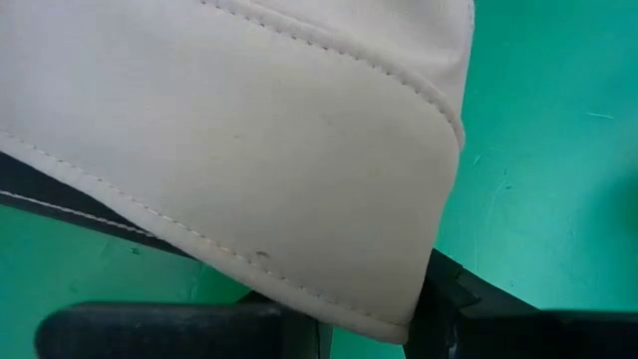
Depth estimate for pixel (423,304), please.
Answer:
6.8 cm
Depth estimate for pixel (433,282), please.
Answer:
6.5 cm
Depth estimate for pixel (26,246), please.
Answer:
9.7 cm
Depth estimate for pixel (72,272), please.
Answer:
9.9 cm
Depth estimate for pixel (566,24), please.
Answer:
18.4 cm
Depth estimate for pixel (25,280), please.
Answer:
9.5 cm
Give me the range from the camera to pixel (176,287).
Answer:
10.6 cm
